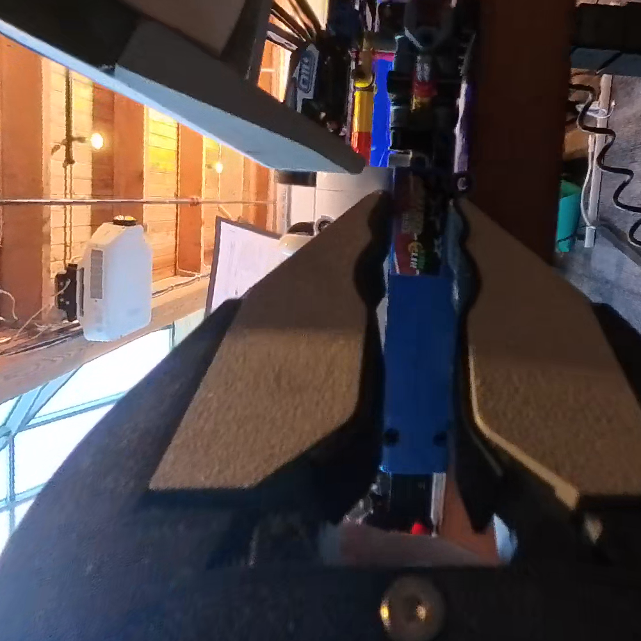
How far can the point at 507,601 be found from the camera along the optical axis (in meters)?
0.052

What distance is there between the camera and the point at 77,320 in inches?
150.54

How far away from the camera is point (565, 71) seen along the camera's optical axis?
0.147 m

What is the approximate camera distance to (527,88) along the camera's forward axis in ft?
0.495

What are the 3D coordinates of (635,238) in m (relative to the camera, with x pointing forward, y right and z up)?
(1.419, 0.975, 0.250)

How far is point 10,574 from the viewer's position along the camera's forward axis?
6.8 centimetres

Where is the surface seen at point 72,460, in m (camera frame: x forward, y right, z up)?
(0.079, -0.031, -0.017)

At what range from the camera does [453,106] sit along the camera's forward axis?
5.80 inches

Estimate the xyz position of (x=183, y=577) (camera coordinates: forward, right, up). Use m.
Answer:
(0.064, -0.013, -0.027)

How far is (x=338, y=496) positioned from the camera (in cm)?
7.8

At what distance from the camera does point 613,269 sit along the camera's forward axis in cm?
162.0

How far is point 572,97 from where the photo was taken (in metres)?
1.837

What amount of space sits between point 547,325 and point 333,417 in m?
0.039

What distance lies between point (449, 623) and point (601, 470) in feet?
0.091
